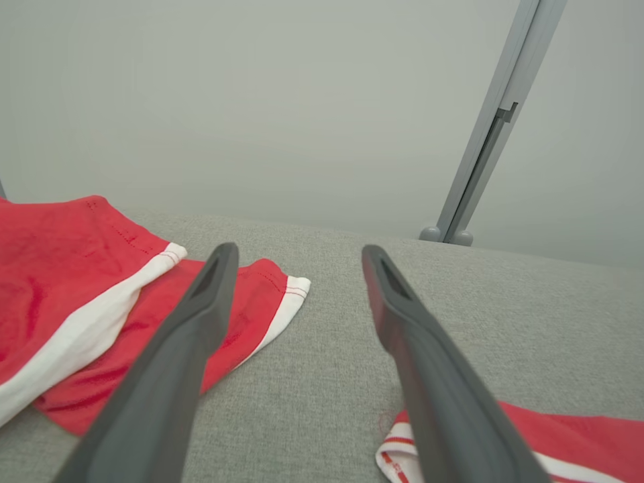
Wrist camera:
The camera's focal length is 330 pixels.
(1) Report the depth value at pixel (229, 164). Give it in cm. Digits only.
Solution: 64
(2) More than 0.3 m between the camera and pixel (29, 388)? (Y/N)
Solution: N
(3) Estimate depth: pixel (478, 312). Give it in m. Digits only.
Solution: 0.29
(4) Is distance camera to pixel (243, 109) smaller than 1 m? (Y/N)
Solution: Y
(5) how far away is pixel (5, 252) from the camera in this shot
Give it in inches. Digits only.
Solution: 7
